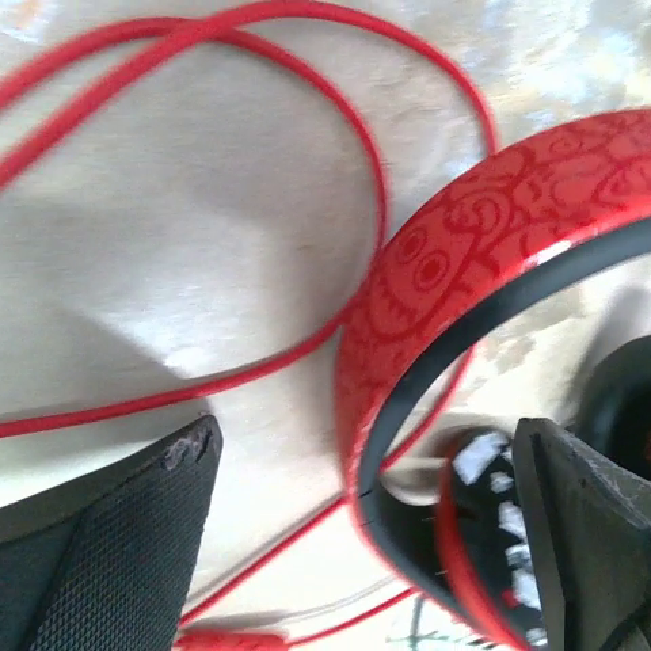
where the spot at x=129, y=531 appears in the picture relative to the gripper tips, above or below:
below
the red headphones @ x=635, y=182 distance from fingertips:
83 mm
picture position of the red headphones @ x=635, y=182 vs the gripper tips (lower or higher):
higher
